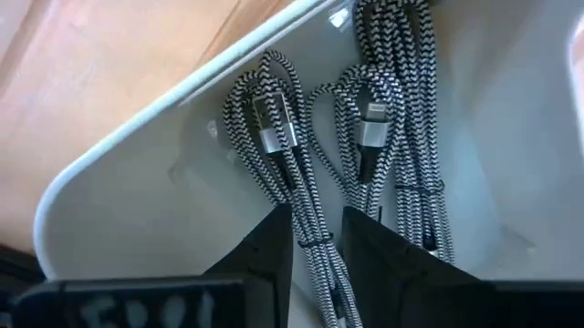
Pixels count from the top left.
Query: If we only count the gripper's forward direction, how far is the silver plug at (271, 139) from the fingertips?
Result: 2.0 centimeters
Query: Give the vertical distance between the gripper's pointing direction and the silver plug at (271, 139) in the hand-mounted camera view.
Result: Up 2.5 centimeters
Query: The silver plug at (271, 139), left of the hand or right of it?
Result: Left
